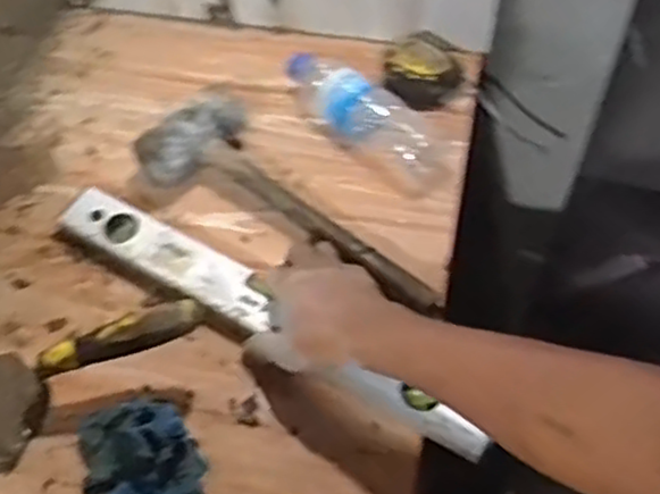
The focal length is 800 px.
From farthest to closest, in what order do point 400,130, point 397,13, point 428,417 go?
1. point 397,13
2. point 400,130
3. point 428,417

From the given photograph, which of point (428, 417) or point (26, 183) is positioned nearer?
point (428, 417)

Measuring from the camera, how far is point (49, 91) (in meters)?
0.960

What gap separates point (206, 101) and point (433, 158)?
247mm

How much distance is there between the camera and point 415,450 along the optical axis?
2.214 ft

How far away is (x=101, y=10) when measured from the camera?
3.500 ft

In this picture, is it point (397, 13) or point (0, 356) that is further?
point (397, 13)

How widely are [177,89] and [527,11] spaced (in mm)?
438

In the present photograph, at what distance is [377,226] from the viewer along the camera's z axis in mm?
816

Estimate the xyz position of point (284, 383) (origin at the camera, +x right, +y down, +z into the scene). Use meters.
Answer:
(-0.040, 0.117, 0.701)

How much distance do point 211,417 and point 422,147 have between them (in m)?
0.357

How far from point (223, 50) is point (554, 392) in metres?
0.644

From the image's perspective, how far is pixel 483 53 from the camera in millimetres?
996

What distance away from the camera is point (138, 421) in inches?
24.52

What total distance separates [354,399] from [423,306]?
113 mm

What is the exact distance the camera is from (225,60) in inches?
38.91

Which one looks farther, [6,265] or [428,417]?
[6,265]

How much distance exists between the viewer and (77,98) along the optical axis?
0.949m

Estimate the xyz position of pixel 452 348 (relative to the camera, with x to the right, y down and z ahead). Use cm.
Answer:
(8.6, 7.1, 58.0)

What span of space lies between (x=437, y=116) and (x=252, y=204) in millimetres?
239

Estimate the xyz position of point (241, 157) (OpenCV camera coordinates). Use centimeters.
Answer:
(-9.4, -9.5, 84.3)

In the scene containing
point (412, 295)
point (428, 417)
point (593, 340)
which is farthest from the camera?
point (593, 340)

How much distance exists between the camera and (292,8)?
3.314 ft
